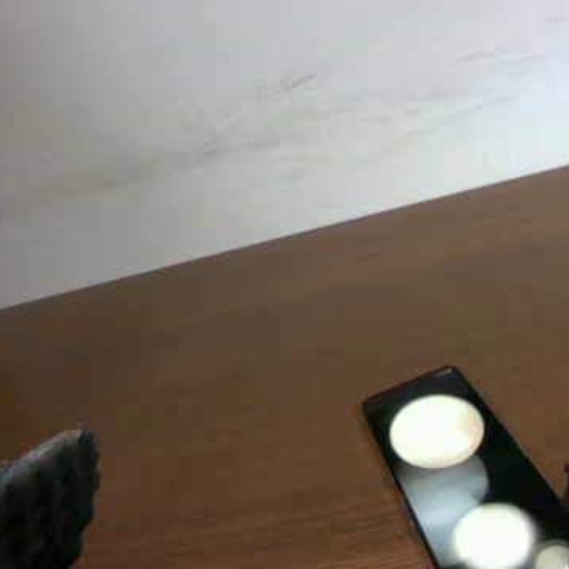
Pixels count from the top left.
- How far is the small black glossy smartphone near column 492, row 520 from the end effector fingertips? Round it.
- Close to 20 cm.
